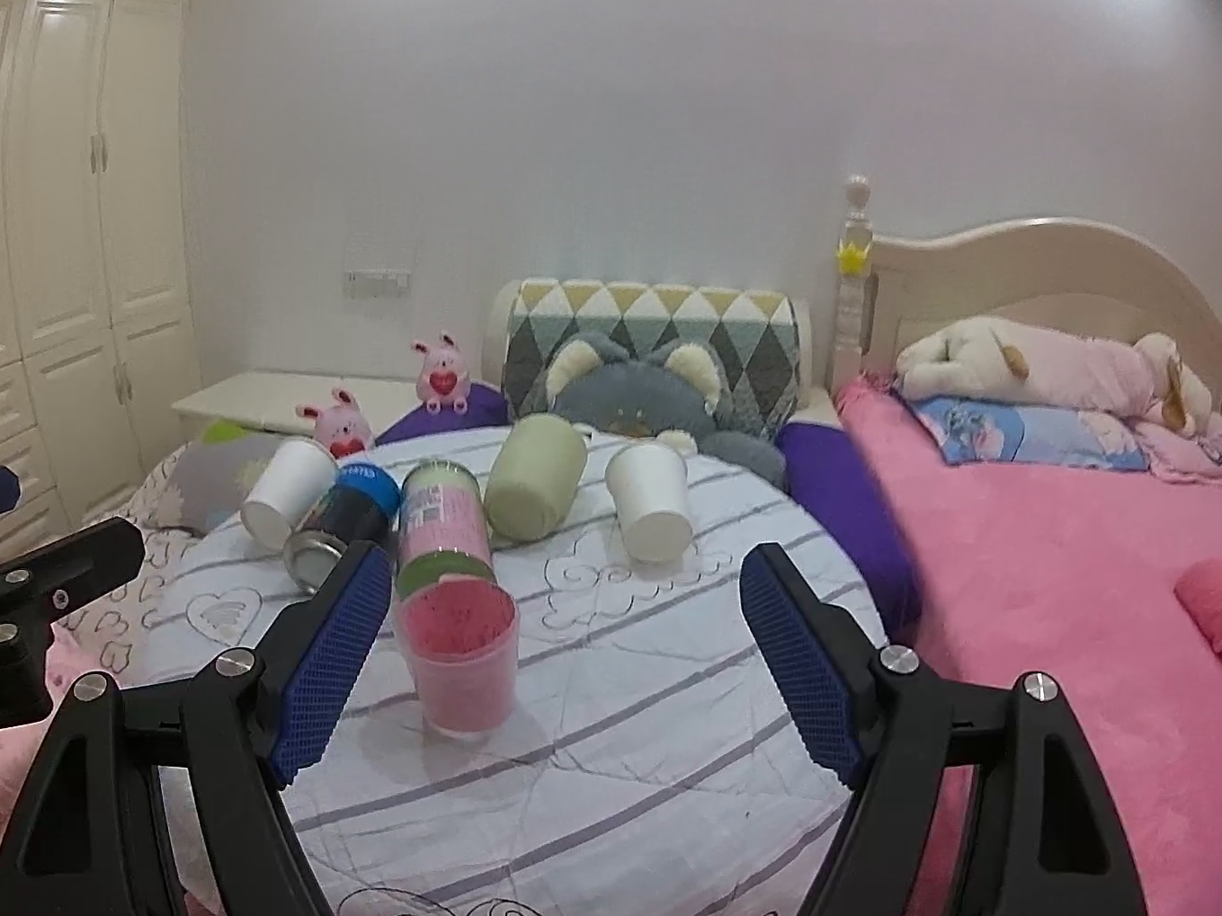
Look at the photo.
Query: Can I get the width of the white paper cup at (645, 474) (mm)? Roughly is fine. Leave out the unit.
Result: 58
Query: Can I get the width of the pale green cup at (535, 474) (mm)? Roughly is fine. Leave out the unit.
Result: 73
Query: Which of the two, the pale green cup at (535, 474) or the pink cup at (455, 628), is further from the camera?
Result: pale green cup
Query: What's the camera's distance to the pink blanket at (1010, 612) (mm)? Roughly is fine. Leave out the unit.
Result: 477
